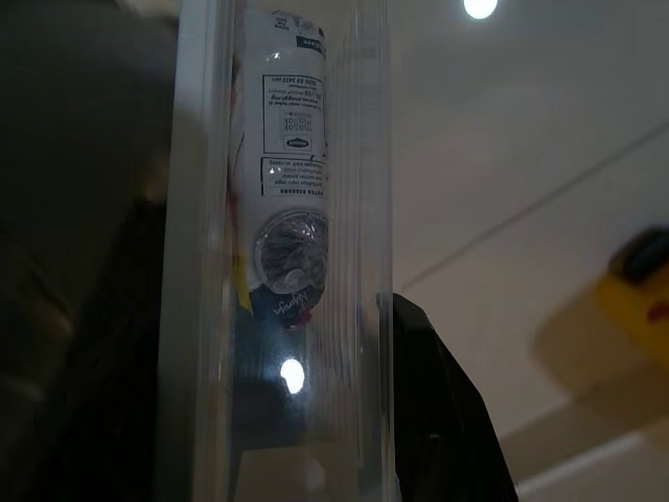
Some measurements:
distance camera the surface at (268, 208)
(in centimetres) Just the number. 9.8
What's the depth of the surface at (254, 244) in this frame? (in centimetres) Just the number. 9.5
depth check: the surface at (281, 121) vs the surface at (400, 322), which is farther surface at (281, 121)
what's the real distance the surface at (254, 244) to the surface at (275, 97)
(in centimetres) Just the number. 4.0
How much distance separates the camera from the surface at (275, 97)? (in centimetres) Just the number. 10.7
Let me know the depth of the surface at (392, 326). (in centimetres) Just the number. 8.7
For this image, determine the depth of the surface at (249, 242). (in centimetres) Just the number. 9.5
